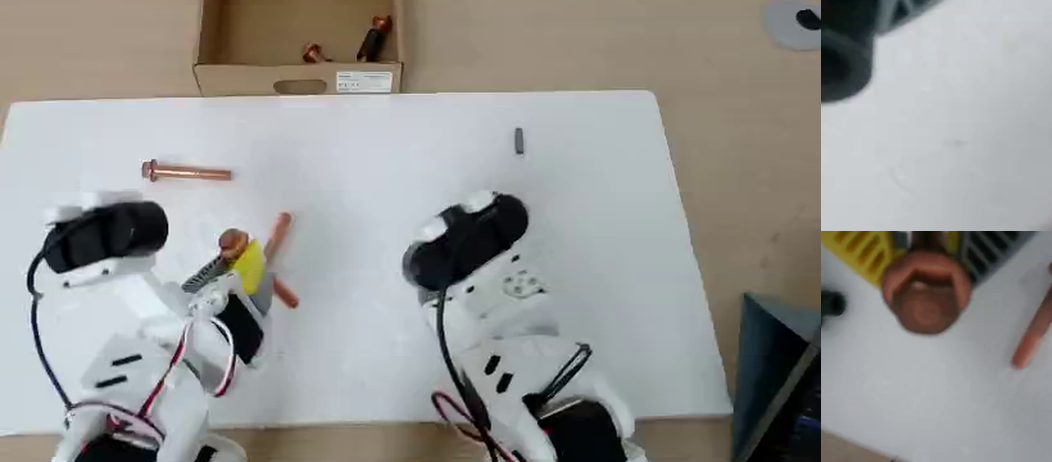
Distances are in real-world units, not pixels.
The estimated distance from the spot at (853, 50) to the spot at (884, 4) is 2 centimeters.
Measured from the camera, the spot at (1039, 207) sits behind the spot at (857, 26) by 13 centimeters.
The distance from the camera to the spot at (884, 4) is 11 centimeters.
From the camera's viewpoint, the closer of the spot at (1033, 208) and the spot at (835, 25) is the spot at (835, 25).
